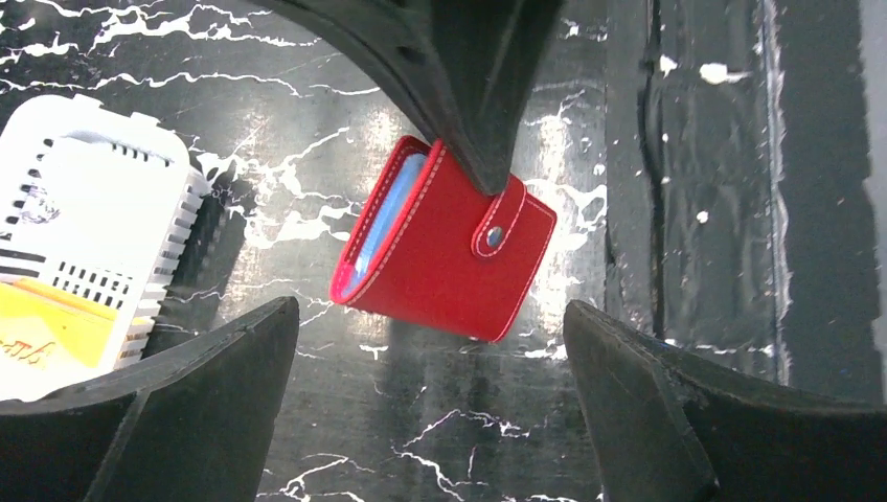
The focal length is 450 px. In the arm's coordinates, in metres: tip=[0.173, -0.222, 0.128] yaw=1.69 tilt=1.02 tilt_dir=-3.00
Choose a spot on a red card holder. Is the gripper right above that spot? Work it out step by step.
Red card holder: pixel (454, 264)
Spot straight below the gripper: (432, 311)
Offset right in the image ≈ 0.009 m
Offset up in the image ≈ 0.019 m
Image right, in the arm's axes = (cos(yaw), sin(yaw)) = (cos(1.69), sin(1.69)) = (-0.119, 0.993)
Image up, in the arm's axes = (-sin(yaw), cos(yaw)) = (-0.993, -0.119)
Move = offset right * image right + offset up * image up = 0.009 * (-0.119, 0.993) + 0.019 * (-0.993, -0.119) = (-0.020, 0.007) m
Goal = tip + move = (0.173, -0.222) + (-0.020, 0.007) = (0.153, -0.215) m
Distance to move = sqrt((-0.020)^2 + 0.007^2) = 0.021 m
Lined up (within 0.02 m)? 0.021 >= 0.02, so no
